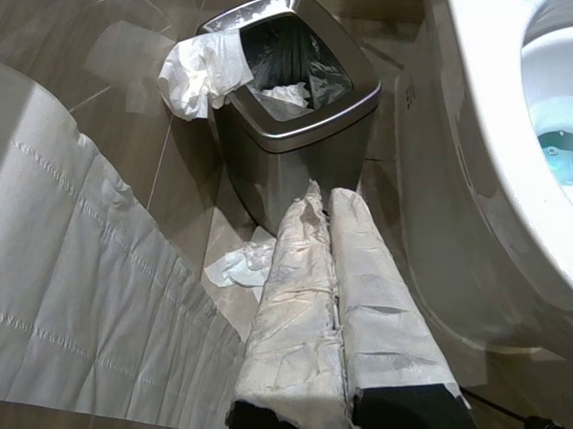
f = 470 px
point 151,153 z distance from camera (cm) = 53.5
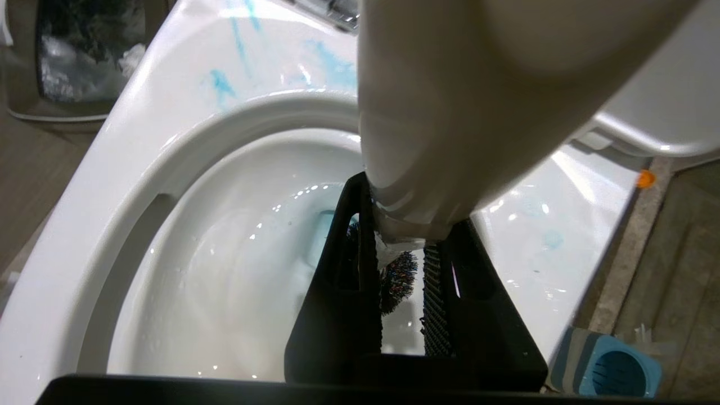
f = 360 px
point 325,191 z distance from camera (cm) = 42.6
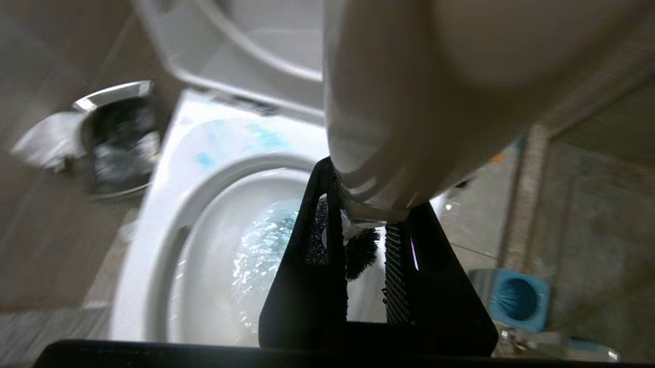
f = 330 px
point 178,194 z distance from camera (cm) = 45.0
